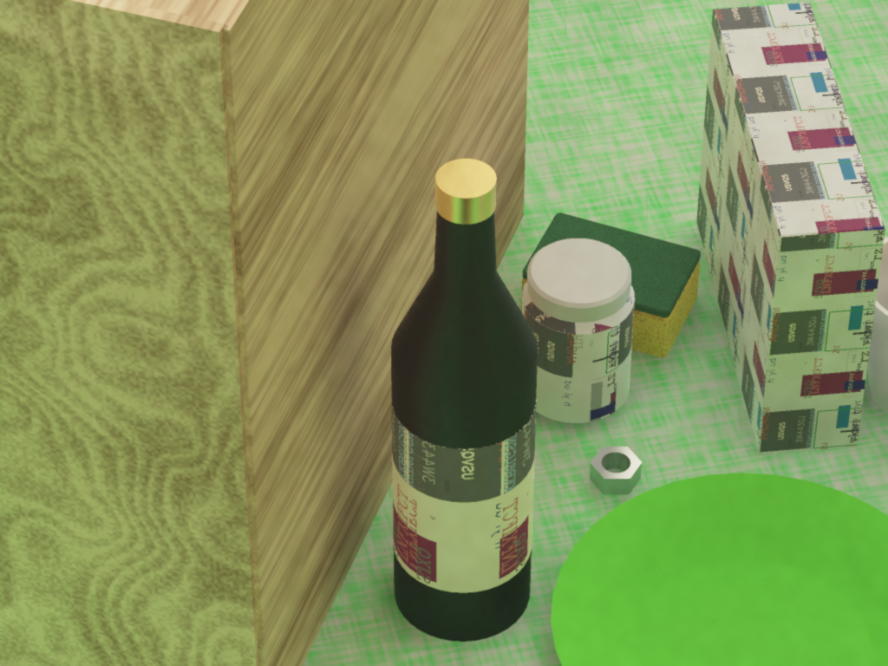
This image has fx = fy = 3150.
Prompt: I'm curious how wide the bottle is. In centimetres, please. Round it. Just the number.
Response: 8

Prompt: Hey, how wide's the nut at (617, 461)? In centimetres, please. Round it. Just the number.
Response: 3

